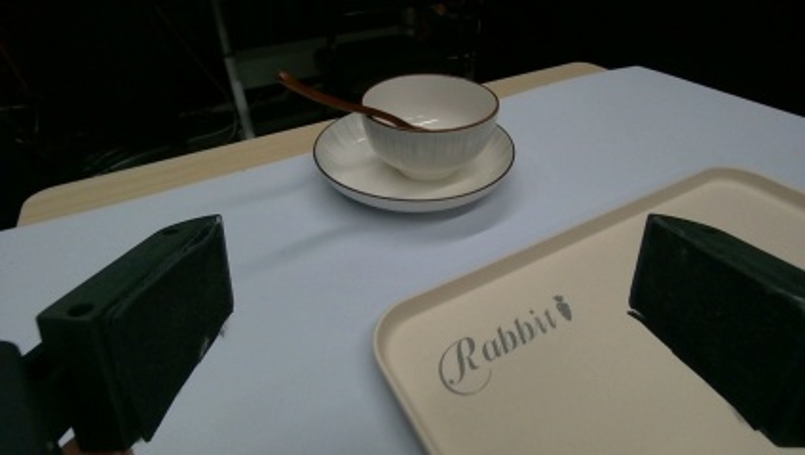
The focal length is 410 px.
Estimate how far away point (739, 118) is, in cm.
48.2
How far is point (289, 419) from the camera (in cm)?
21.3
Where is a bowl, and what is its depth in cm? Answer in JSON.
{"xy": [445, 103], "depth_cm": 38.6}
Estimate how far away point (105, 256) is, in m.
0.306
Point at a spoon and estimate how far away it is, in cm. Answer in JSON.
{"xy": [318, 97], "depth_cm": 29.1}
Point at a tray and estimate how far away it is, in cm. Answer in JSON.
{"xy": [581, 387], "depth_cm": 22.3}
